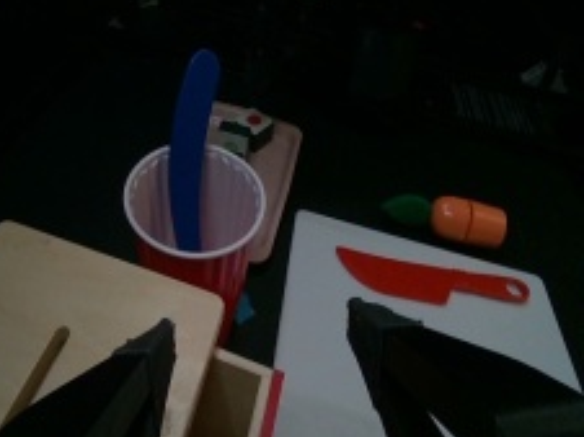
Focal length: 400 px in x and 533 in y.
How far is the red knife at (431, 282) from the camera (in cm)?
38.5
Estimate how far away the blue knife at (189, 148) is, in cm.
28.4
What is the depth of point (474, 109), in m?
0.608
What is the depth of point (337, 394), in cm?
31.2
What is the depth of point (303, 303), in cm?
36.0
